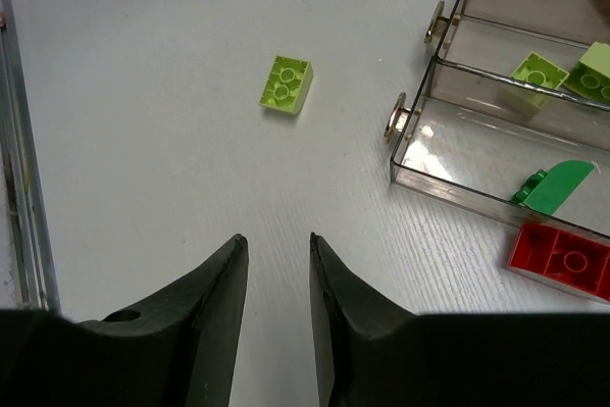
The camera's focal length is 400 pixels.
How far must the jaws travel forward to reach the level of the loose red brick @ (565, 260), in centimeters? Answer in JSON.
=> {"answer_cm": 4.8}
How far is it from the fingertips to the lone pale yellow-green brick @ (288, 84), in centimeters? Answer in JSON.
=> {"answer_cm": 22.4}
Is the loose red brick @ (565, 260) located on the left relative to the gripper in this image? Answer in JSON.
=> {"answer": false}
